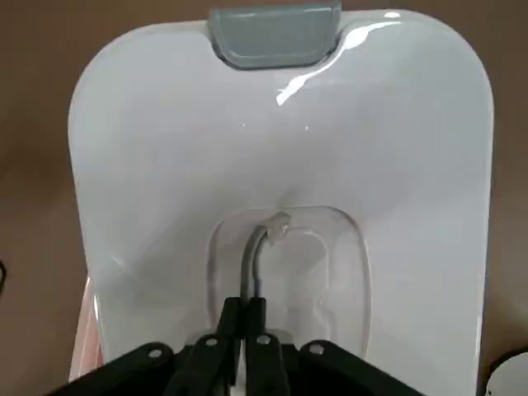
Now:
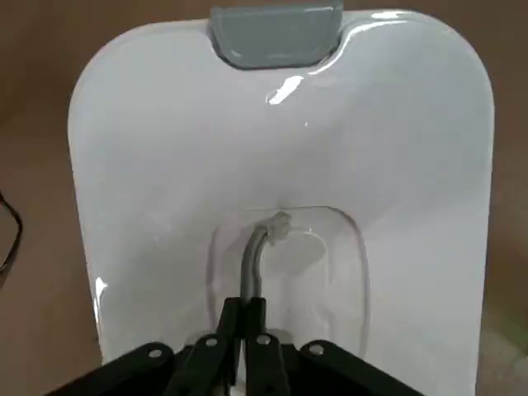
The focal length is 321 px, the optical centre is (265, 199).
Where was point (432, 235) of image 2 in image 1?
hidden
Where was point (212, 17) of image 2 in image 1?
moved
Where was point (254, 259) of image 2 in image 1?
moved
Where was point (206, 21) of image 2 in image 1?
moved
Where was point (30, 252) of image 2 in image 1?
[12, 294]
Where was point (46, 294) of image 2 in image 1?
[26, 329]
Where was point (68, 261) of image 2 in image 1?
[45, 302]
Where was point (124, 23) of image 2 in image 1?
hidden
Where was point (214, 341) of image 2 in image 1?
on the gripper
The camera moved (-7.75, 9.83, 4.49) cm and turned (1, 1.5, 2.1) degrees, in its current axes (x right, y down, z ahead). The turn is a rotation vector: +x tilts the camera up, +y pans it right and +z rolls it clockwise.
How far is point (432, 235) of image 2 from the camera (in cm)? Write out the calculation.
Same point in image 1: hidden, so can't triangulate
Depth ~ 18.4 cm
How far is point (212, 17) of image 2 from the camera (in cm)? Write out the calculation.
Same point in image 1: it moved, so can't triangulate
Depth ~ 15.1 cm
